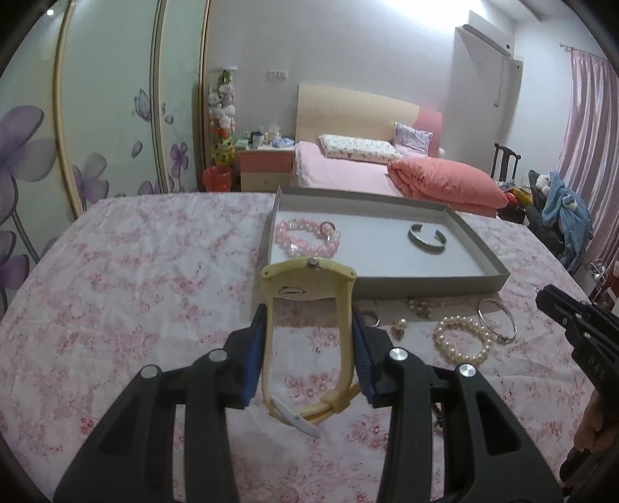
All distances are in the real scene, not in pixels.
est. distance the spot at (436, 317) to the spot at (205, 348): 23 cm.
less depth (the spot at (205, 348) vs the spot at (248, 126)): The spot at (205, 348).
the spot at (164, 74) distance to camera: 95 cm.
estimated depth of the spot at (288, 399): 15 cm.
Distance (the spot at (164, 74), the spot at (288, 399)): 169 cm.
